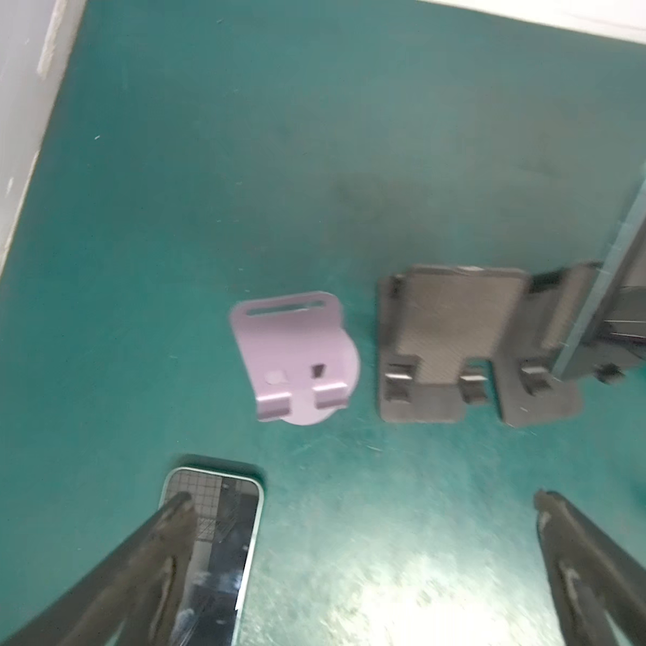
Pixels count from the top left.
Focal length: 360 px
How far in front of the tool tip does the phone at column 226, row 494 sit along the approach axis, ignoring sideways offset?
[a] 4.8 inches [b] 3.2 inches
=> [a] 4.8 inches
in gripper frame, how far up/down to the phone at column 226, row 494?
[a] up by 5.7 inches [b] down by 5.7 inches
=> [b] down by 5.7 inches
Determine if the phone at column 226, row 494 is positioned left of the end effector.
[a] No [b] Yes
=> [b] Yes
